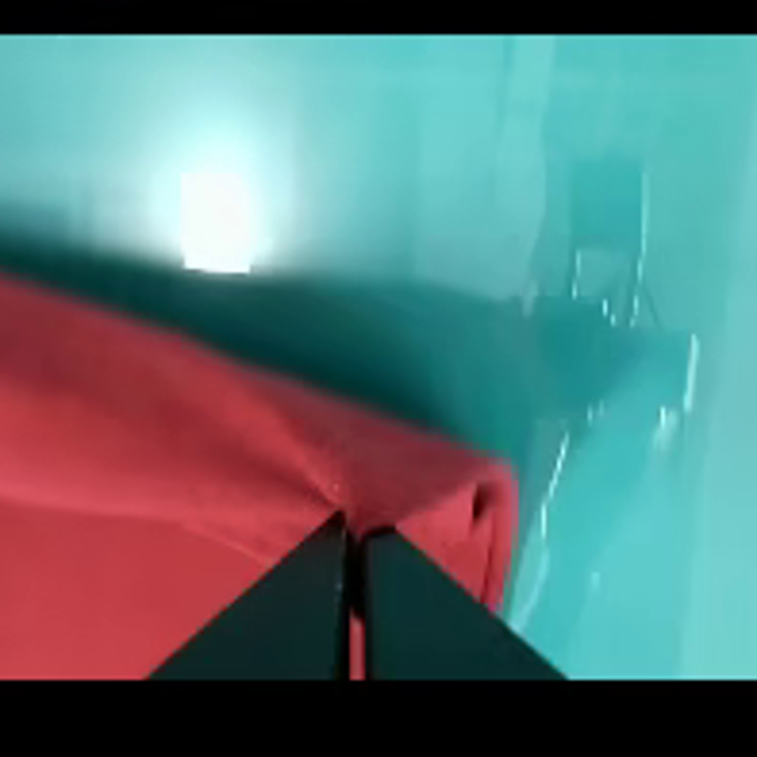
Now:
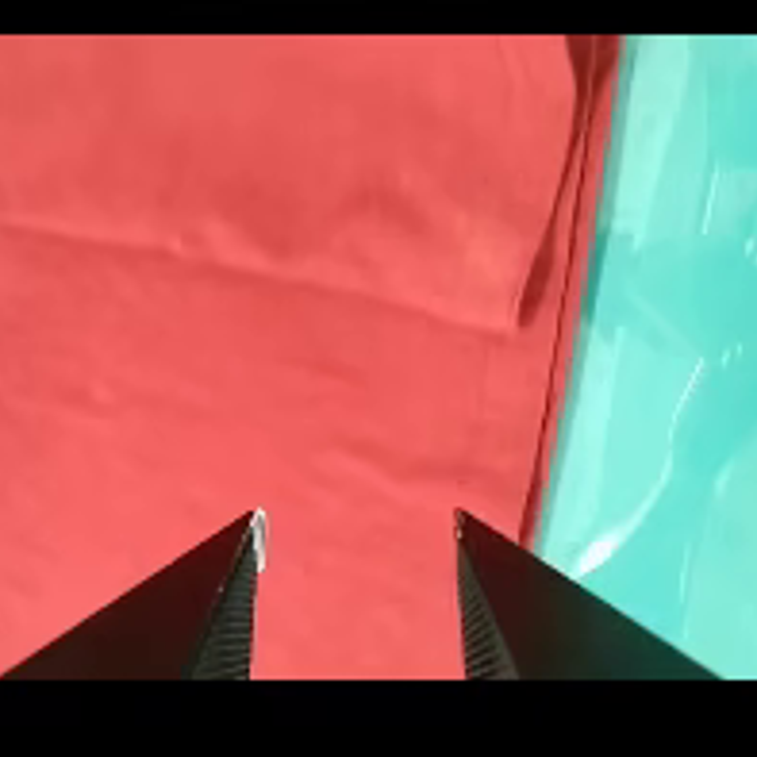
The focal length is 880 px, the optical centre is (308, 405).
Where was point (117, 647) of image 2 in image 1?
on the gripper
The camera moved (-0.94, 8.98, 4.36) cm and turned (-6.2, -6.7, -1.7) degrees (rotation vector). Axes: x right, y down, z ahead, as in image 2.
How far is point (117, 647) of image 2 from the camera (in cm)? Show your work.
Same point in image 1: it moves with the camera, so can't triangulate
Depth: about 11.1 cm
